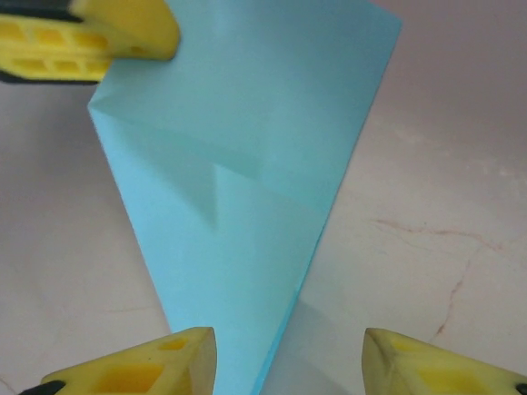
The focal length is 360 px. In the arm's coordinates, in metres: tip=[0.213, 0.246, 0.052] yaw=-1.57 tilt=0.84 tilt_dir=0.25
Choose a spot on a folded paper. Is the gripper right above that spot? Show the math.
Folded paper: at (254, 172)
Where the gripper would land: (318, 344)
Gap right in the picture ≈ -0.025 m
Gap up in the picture ≈ 0.070 m
Picture right, in the arm's axes = (cos(yaw), sin(yaw)) = (cos(-1.57), sin(-1.57)) = (0.001, -1.000)
Picture up, in the arm's axes = (-sin(yaw), cos(yaw)) = (1.000, 0.001)
Move = gap right × picture right + gap up × picture up = -0.025 × (0.001, -1.000) + 0.070 × (1.000, 0.001) = (0.070, 0.025) m
Goal = tip + move = (0.213, 0.246) + (0.070, 0.025) = (0.283, 0.271) m
Length of the move = √(0.070² + 0.025²) = 0.074 m
Lined up (within 0.02 m)? 0.074 ≥ 0.02, so no
